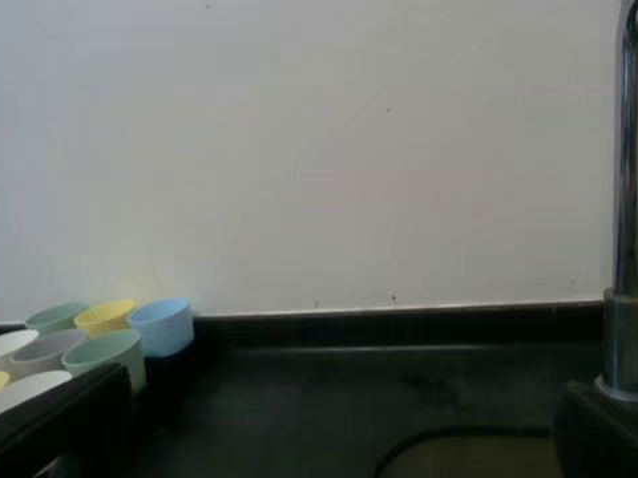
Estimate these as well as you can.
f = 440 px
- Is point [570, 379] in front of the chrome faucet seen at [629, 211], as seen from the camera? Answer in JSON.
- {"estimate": false}
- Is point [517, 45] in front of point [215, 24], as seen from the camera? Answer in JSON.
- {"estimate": true}
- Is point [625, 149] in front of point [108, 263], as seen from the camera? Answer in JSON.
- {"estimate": true}
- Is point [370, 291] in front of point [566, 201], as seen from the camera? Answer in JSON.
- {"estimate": false}
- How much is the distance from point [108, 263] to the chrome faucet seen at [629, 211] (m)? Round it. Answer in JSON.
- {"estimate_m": 0.63}
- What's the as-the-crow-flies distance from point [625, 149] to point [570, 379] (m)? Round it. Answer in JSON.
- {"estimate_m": 0.22}
